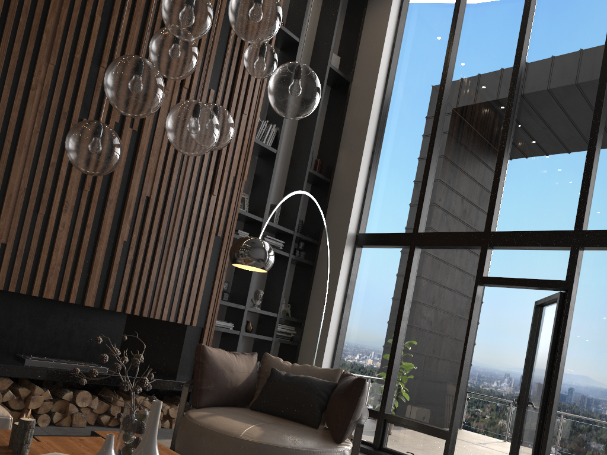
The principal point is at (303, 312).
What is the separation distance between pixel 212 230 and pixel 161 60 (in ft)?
9.27

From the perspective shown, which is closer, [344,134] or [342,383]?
[342,383]

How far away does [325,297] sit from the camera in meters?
5.36

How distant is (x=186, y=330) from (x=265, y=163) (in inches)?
88.3

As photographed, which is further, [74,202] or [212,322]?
[212,322]

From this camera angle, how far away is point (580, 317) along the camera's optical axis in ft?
15.1

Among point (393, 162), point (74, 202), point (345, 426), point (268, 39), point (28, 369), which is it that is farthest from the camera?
point (393, 162)

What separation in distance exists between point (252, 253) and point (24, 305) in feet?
7.76

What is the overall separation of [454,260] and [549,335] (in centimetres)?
122

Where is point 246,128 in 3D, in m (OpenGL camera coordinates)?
(-0.60, 1.94, -5.47)

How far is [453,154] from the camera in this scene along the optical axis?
229 inches

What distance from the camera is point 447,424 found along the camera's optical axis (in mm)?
5302

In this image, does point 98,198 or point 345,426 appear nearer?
point 345,426

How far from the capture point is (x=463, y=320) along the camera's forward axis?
5.38 metres

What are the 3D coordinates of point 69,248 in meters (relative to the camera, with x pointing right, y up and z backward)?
(-1.95, 0.53, -4.32)

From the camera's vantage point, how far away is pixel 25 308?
4.54 m

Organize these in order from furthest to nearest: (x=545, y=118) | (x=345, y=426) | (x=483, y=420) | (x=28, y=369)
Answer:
(x=483, y=420) > (x=545, y=118) > (x=28, y=369) > (x=345, y=426)

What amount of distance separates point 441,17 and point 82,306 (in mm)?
5331

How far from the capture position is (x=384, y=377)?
593cm

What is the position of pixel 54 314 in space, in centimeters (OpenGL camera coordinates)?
(-227, -3, -472)

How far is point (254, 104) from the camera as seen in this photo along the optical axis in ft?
18.0

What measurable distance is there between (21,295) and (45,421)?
3.78ft

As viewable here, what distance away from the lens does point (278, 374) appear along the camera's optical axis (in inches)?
175
